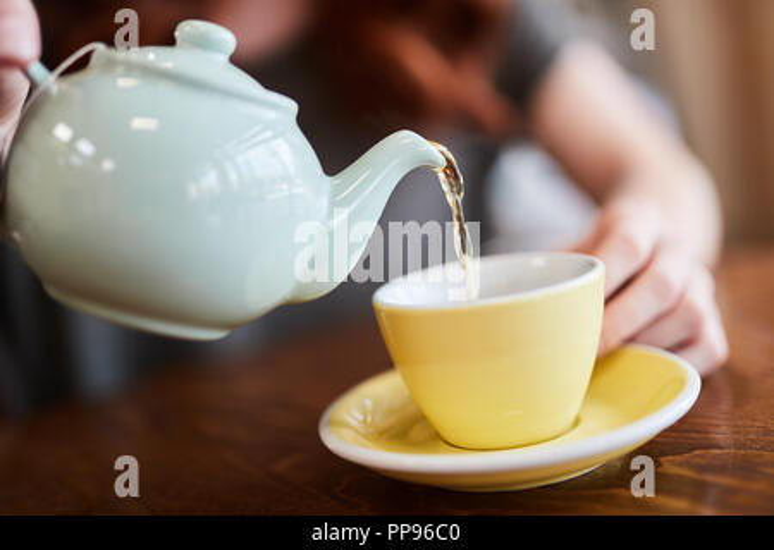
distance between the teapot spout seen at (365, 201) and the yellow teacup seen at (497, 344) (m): 0.076
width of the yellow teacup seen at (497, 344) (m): 0.083
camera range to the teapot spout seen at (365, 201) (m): 0.420
